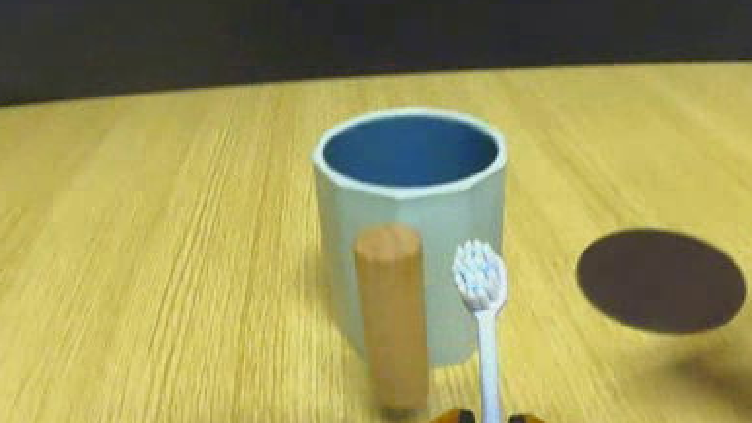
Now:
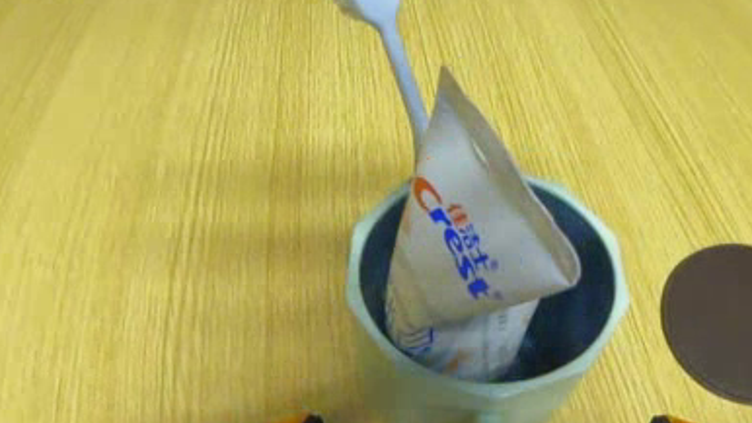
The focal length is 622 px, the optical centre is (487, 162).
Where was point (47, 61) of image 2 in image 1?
[82, 145]
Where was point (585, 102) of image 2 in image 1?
[514, 155]
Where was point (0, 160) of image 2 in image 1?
[39, 202]
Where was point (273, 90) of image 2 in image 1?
[264, 159]
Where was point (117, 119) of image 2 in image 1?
[139, 178]
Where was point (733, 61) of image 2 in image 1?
[645, 123]
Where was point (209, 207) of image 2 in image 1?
[208, 225]
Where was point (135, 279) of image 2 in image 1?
[142, 267]
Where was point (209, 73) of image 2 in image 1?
[214, 150]
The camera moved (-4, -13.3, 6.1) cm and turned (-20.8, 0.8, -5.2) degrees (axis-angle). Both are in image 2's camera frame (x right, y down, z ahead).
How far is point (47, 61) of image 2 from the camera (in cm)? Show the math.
Same point in image 1: (82, 145)
Lens distortion: too large to triangulate
Depth ≈ 36.7 cm
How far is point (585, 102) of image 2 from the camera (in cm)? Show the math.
Same point in image 1: (514, 155)
Lens distortion: too large to triangulate
Depth ≈ 39.2 cm
